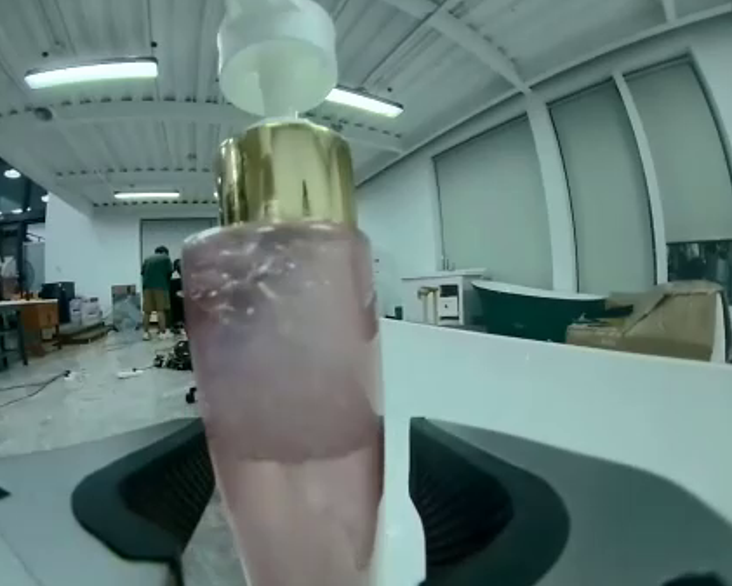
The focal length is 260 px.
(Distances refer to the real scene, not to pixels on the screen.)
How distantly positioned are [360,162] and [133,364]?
4.75m

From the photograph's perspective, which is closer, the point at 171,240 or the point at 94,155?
the point at 94,155

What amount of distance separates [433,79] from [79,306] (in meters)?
7.11

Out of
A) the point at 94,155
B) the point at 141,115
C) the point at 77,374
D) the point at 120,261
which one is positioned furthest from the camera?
the point at 120,261

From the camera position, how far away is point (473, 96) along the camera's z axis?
2.77m

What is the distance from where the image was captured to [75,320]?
3.28m

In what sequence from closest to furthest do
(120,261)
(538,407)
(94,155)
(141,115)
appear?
(538,407) < (141,115) < (94,155) < (120,261)

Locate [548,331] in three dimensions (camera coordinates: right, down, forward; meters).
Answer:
(1.480, 0.296, 1.992)

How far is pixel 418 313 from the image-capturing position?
355.2 centimetres

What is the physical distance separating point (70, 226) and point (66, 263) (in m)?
0.86

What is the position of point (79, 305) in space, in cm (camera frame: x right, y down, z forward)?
(-571.9, 24.2, 336.2)

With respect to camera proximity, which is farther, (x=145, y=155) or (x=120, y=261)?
(x=120, y=261)

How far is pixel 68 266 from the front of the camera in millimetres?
3499

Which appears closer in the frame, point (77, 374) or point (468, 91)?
point (77, 374)

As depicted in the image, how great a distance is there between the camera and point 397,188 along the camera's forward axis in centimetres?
442.9

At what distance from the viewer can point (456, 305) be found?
3072mm

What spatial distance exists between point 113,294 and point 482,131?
7.43 meters

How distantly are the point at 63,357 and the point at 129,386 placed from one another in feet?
6.44

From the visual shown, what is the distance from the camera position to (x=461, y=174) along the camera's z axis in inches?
138.02

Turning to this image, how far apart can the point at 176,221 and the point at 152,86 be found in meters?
4.03

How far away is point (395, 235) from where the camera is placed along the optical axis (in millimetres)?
4549

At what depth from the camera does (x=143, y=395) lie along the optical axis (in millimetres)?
1399

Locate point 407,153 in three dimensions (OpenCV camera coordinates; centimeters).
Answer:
(71.1, -215.0, 390.3)
